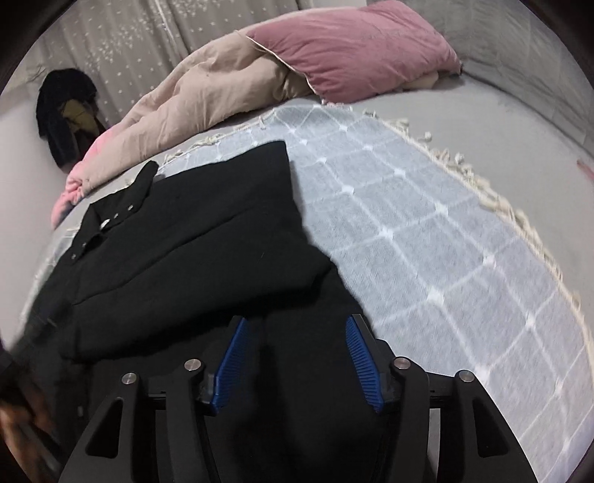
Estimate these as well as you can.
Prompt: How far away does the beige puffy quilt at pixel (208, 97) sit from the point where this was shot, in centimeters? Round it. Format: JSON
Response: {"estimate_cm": 45}

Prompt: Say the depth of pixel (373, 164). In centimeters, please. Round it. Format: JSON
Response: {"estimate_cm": 27}

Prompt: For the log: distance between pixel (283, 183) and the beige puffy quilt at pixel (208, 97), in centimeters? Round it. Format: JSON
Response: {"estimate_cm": 48}

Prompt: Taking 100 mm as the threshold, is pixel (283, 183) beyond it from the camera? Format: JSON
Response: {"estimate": true}

